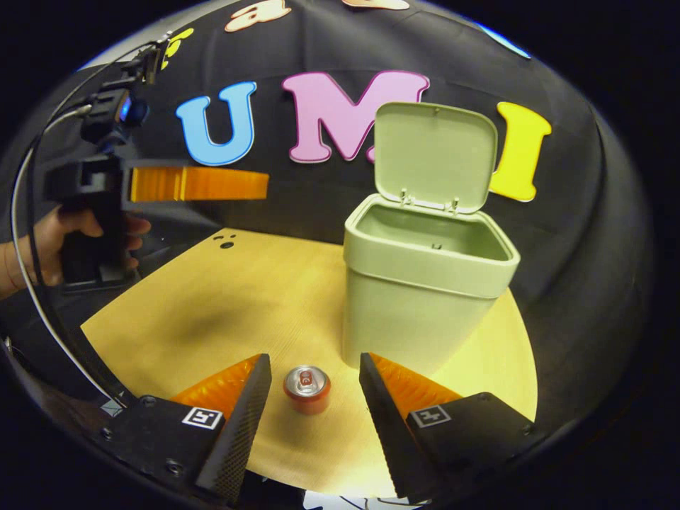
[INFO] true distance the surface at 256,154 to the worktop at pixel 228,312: 499 mm
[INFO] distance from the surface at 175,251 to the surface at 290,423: 950 mm
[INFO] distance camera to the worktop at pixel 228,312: 477 mm
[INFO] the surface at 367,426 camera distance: 255 mm
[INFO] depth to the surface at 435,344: 291 mm
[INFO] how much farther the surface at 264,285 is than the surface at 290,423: 325 mm
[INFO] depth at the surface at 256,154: 571 mm
